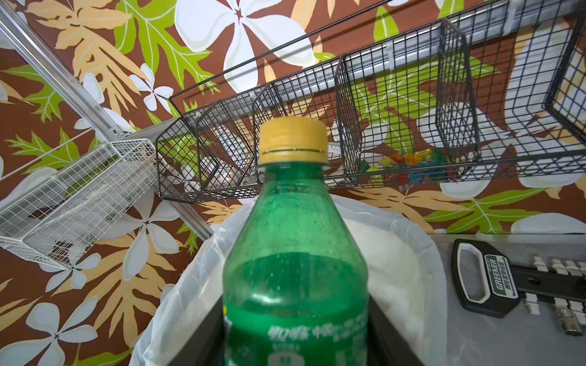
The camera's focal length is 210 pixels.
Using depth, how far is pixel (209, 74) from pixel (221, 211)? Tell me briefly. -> Estimated: 16.6 in.
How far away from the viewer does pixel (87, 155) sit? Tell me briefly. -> I'd estimate 18.9 in.
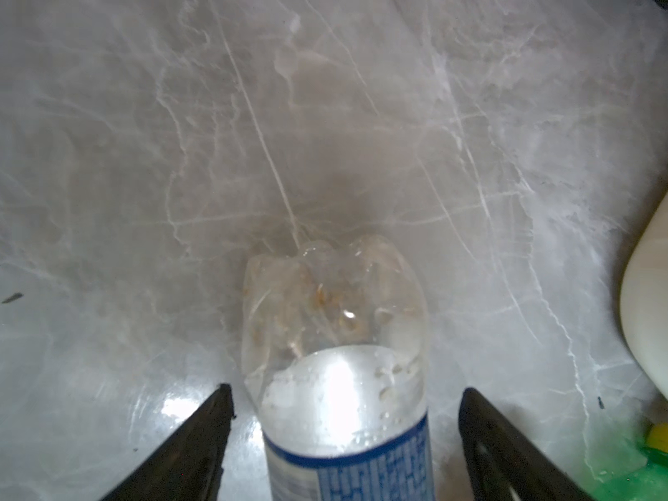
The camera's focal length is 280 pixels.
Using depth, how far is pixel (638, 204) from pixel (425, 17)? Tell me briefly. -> Estimated: 6.1 in.
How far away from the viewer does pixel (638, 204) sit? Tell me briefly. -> I'd estimate 6.1 in.
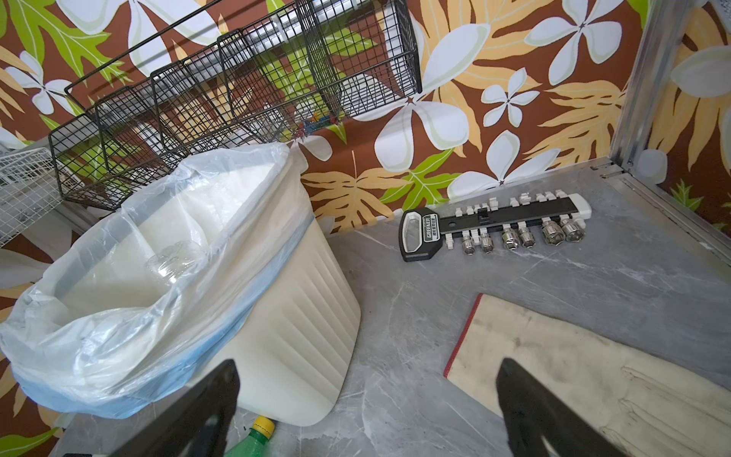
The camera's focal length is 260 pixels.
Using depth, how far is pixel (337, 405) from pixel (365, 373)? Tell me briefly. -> Estimated: 2.1 in.
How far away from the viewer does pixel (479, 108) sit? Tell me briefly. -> I'd estimate 18.6 in.
